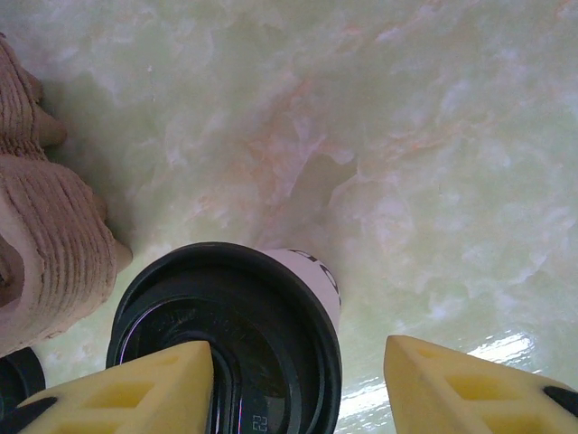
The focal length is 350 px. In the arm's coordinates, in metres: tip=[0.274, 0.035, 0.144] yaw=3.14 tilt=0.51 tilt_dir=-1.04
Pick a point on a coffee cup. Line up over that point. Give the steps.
Coffee cup: at (226, 334)
Where the gripper would land: (314, 333)
Gap right in the picture ≈ -0.024 m
Gap up in the picture ≈ 0.002 m
Picture right, in the arm's axes = (cos(yaw), sin(yaw)) = (cos(3.14), sin(3.14)) = (-1.000, 0.002)
Picture up, in the arm's axes = (-sin(yaw), cos(yaw)) = (-0.002, -1.000)
Move = gap right × picture right + gap up × picture up = -0.024 × (-1.000, 0.002) + 0.002 × (-0.002, -1.000) = (0.024, -0.002) m
Target = tip + move = (0.274, 0.035) + (0.024, -0.002) = (0.298, 0.033) m
Length of the move = √(0.024² + (-0.002)²) = 0.024 m
Lined up already (within 0.02 m)? 0.024 ≥ 0.02, so no
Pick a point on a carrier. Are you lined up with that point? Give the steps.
Carrier: at (45, 245)
Where the gripper would land: (314, 333)
Gap right in the picture ≈ -0.139 m
Gap up in the picture ≈ 0.027 m
Picture right, in the arm's axes = (cos(yaw), sin(yaw)) = (cos(3.14), sin(3.14)) = (-1.000, 0.002)
Picture up, in the arm's axes = (-sin(yaw), cos(yaw)) = (-0.002, -1.000)
Move = gap right × picture right + gap up × picture up = -0.139 × (-1.000, 0.002) + 0.027 × (-0.002, -1.000) = (0.139, -0.027) m
Target = tip + move = (0.274, 0.035) + (0.139, -0.027) = (0.413, 0.008) m
Length of the move = √(0.139² + (-0.027)²) = 0.142 m
Lined up (within 0.02 m)? 0.142 ≥ 0.02, so no
